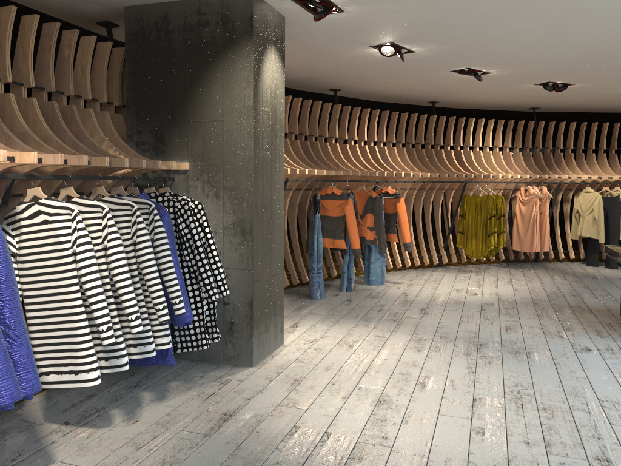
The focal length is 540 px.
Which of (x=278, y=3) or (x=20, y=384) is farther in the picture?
(x=278, y=3)

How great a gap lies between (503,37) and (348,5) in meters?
1.76

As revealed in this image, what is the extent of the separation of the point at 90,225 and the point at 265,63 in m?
1.87

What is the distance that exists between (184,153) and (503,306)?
4.09 metres

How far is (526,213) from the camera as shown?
8816mm

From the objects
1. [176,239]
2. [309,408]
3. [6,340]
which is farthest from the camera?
[176,239]

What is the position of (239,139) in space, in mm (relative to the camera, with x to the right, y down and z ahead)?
(-525, -628, 3999)

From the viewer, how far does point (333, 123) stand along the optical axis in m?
7.70

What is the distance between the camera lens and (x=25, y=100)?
3649 mm

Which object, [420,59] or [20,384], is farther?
[420,59]

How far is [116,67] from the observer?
4.48m

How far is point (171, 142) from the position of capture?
165 inches

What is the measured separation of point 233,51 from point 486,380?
301cm

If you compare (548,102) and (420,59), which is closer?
(420,59)

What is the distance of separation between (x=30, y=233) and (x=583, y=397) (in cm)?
356

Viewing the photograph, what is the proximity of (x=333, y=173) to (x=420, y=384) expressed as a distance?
3274 millimetres

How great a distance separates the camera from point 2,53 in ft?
11.3

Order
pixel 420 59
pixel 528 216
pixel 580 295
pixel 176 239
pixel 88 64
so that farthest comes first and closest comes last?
pixel 528 216 > pixel 580 295 > pixel 420 59 > pixel 88 64 > pixel 176 239

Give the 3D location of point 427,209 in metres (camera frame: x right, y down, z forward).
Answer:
(1.95, -0.25, 8.96)

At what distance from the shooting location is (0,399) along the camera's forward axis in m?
2.20

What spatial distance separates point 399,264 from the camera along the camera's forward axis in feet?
27.6

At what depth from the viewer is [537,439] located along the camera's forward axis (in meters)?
2.98

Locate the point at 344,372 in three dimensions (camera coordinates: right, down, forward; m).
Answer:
(0.25, 1.11, 4.01)
